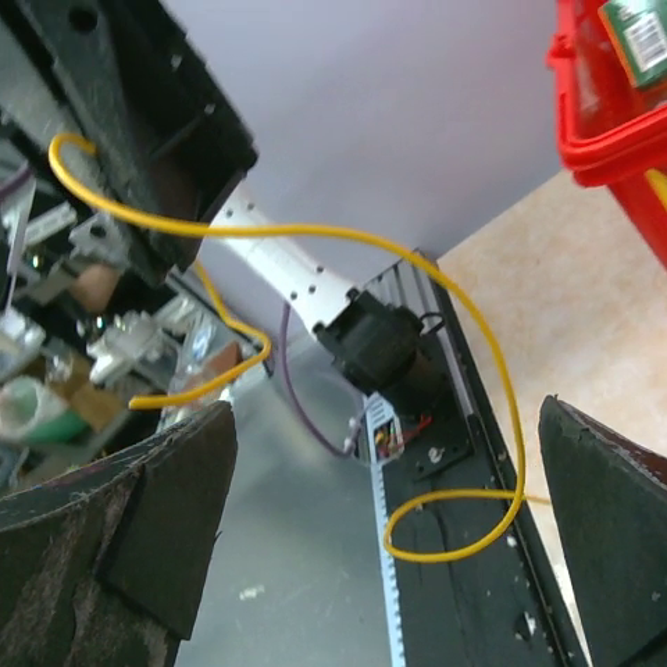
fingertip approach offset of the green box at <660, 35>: 355 mm
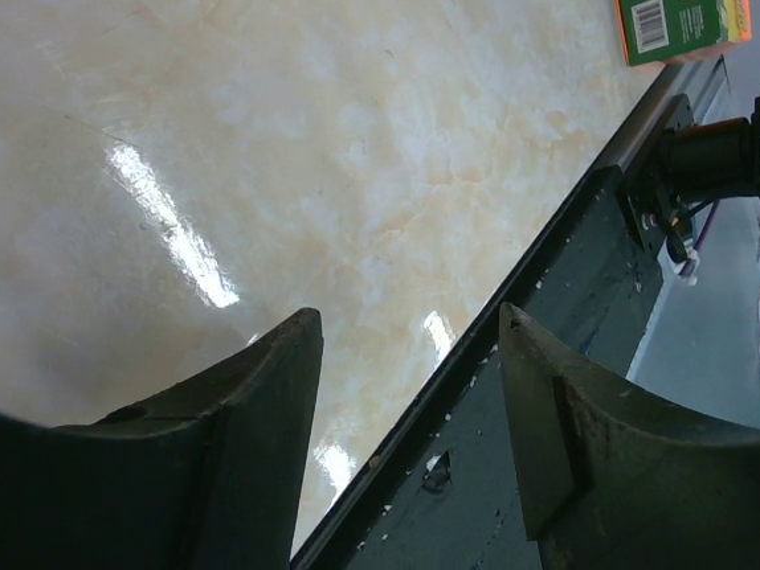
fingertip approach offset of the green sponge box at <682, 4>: 302 mm
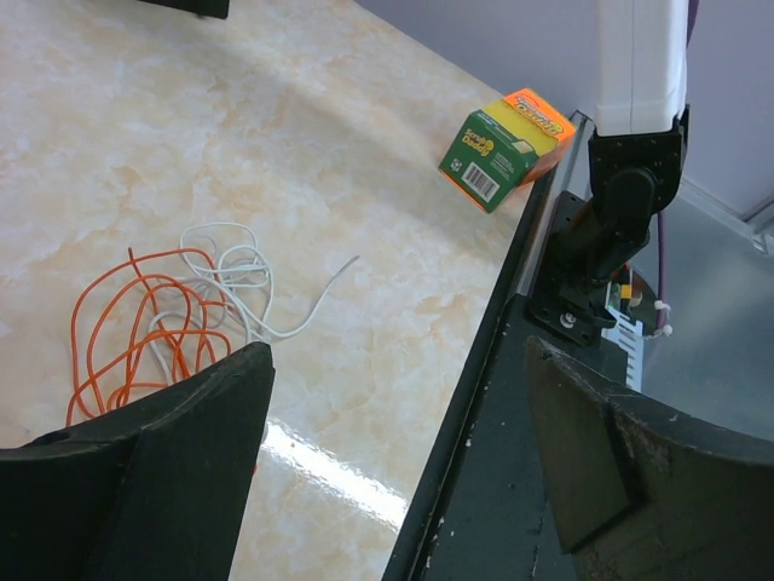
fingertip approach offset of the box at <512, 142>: 290 mm
